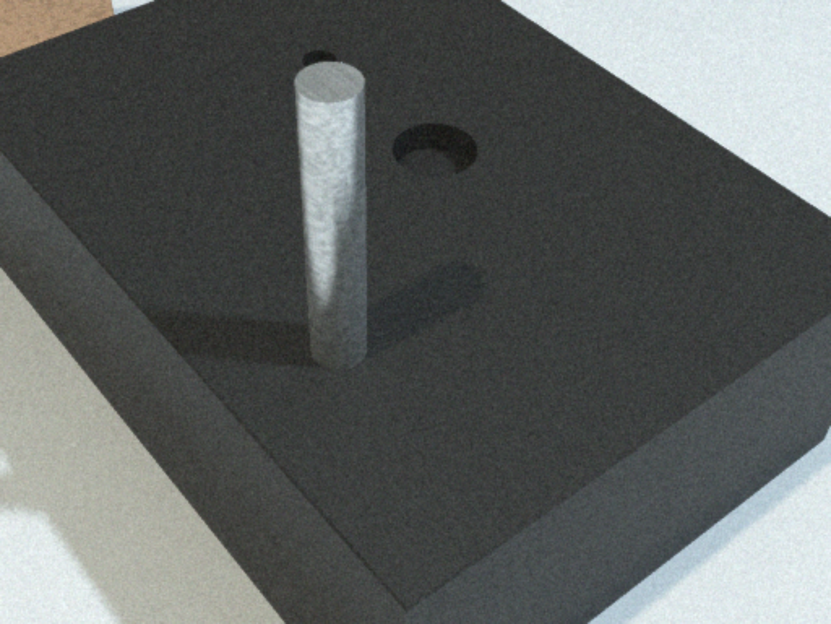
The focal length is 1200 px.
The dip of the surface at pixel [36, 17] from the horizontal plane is 0°.
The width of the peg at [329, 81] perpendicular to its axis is 0.4 in.
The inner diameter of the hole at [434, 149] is 0.7 in.
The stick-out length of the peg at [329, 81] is 2.3 in.
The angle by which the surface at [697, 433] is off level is 90°.
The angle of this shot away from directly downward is 44°.
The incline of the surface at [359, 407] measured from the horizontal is 0°.
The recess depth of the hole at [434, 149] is 0.3 in.
